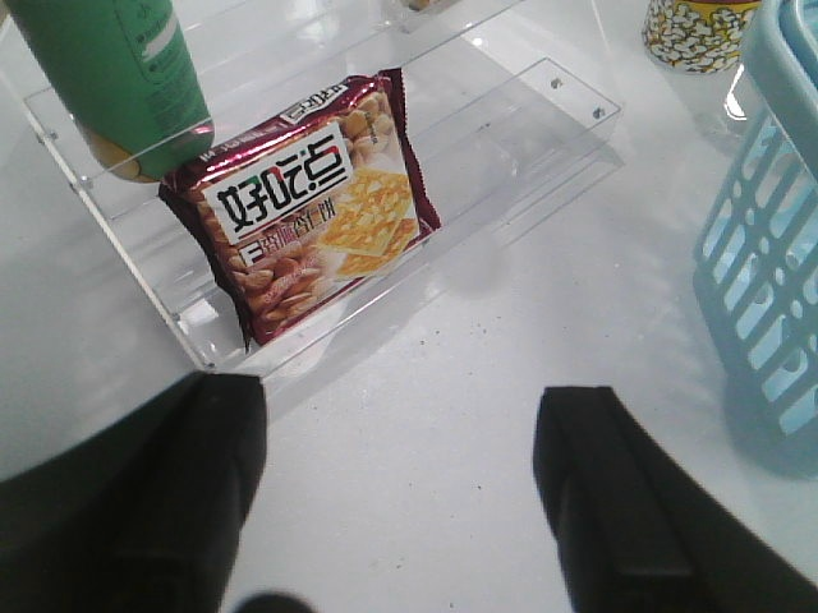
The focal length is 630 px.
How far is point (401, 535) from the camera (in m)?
0.335
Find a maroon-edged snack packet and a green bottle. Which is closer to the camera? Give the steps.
Maroon-edged snack packet: at (313, 203), depth ≈ 34.5 cm
Green bottle: at (122, 78), depth ≈ 28.4 cm
Comparison: 28.4 < 34.5
Answer: green bottle
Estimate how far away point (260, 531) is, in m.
0.336
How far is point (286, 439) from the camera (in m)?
0.363
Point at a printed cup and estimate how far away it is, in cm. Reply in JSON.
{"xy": [695, 31], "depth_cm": 50.3}
